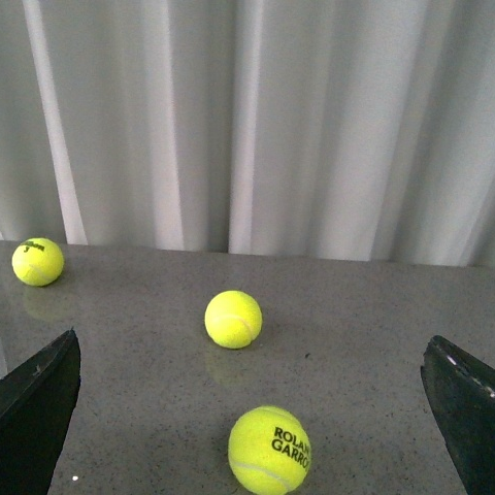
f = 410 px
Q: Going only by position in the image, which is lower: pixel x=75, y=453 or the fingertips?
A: pixel x=75, y=453
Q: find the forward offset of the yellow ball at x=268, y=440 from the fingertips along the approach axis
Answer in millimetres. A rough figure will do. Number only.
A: 129
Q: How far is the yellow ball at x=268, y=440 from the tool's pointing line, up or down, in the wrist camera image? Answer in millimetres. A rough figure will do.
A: down: 220
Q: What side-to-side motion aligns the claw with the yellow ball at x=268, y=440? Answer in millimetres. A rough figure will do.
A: right: 37
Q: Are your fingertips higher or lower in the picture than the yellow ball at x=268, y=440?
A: higher
